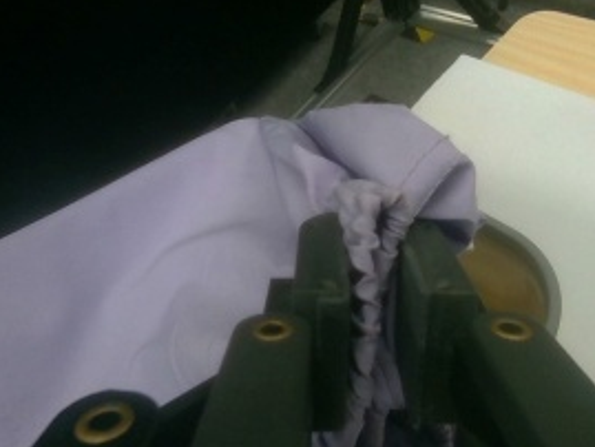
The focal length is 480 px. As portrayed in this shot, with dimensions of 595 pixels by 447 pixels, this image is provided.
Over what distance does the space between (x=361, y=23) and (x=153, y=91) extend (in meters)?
0.714

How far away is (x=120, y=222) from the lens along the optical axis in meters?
0.198

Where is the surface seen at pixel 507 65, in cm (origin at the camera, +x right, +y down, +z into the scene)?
(17.7, -13.3, 39.4)

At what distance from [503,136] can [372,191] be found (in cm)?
27.2

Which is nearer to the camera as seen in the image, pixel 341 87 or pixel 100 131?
pixel 100 131

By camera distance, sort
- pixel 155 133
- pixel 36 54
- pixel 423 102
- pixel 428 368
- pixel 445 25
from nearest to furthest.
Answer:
pixel 428 368
pixel 423 102
pixel 36 54
pixel 155 133
pixel 445 25

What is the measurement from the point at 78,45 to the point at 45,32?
67 mm

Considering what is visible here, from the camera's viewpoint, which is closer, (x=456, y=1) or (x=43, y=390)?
(x=43, y=390)

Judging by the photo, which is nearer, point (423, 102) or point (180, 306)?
point (180, 306)

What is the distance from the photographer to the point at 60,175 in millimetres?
1085

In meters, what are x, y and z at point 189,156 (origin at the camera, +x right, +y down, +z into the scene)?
(-0.046, -0.029, 0.209)

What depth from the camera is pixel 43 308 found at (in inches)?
7.12

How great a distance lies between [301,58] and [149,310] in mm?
1467

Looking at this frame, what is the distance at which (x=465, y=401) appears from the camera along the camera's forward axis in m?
0.070

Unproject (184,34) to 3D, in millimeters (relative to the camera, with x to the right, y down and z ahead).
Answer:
(-265, -448, 1145)

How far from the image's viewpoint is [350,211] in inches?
3.98

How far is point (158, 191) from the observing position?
204mm

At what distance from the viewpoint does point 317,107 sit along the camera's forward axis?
1.395 meters

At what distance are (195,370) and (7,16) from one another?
37.33 inches

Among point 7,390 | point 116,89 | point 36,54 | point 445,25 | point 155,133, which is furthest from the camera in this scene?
point 445,25

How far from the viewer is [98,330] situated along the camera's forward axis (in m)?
0.179

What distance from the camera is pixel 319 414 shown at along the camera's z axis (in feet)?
0.255

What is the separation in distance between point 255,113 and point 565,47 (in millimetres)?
1148
